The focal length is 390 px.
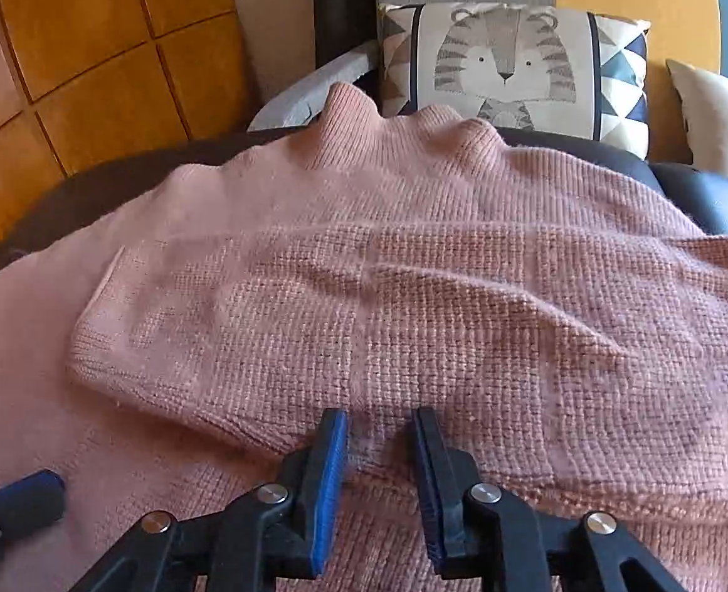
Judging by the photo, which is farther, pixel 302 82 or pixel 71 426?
pixel 302 82

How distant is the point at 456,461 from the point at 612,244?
0.131 metres

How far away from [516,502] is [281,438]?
8.3cm

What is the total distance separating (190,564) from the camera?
0.199ft

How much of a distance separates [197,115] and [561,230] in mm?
1045

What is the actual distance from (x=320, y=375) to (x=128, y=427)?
94 millimetres

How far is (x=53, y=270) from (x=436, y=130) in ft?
1.082

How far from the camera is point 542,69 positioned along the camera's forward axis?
520mm

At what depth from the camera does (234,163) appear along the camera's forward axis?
28.3cm

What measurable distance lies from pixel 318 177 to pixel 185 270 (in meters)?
0.100

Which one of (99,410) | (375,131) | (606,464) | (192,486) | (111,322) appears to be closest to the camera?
(606,464)

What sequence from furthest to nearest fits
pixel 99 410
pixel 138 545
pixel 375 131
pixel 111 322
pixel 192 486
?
pixel 375 131, pixel 111 322, pixel 99 410, pixel 192 486, pixel 138 545

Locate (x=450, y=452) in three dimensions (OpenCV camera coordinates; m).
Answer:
(0.023, 0.041, 0.095)

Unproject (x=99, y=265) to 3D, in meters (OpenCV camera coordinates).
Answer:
(-0.192, -0.024, 0.235)

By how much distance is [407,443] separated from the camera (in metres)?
0.121

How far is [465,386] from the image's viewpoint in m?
0.129

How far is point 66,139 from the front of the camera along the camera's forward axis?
1.877 feet

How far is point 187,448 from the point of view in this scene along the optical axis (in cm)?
13.5

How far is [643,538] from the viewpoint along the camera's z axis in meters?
0.075

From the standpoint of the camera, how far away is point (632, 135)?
51.0 centimetres

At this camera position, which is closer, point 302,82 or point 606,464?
point 606,464

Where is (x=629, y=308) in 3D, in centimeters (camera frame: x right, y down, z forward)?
(10.9, 0.4, 13.3)

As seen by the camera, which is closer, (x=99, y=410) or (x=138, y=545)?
(x=138, y=545)
